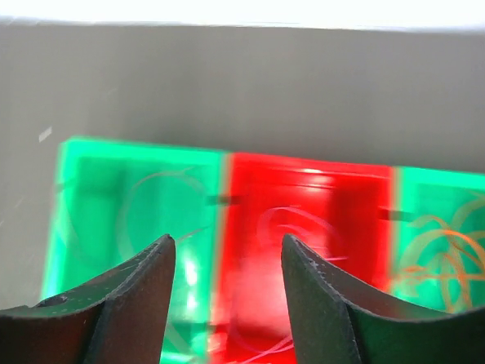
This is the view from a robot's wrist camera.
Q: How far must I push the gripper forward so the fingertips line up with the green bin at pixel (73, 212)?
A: 6.6 centimetres
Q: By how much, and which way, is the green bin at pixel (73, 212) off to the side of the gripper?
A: 11.9 centimetres to the left
